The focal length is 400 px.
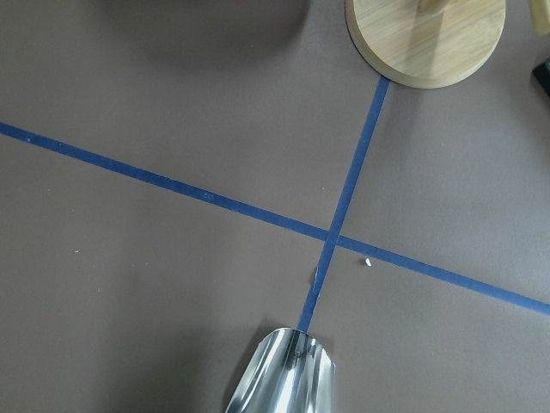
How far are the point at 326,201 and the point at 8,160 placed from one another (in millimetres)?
287

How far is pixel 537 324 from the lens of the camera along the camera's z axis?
374 mm

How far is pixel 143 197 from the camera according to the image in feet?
1.175

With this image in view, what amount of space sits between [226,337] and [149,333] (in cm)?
6.9

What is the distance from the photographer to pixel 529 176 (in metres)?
0.377

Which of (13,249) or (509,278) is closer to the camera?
(13,249)

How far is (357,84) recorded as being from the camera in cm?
37.1

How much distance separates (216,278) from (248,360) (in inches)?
3.16

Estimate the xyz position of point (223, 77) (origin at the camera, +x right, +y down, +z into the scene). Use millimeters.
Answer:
(-49, -117, 364)

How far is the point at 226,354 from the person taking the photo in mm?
359

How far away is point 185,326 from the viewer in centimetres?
35.8

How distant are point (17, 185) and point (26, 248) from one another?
0.056m

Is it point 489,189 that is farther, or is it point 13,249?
point 489,189

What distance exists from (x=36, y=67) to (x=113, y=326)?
24.2 cm

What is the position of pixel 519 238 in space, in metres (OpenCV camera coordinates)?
(0.230, 0.032, 0.375)

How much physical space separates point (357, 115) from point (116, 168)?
0.226 meters

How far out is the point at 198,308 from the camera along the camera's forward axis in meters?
0.358

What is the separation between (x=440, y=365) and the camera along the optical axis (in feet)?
1.209

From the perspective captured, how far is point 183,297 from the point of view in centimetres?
35.8

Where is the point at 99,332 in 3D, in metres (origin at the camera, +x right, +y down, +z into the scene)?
(-0.157, 0.113, 0.353)
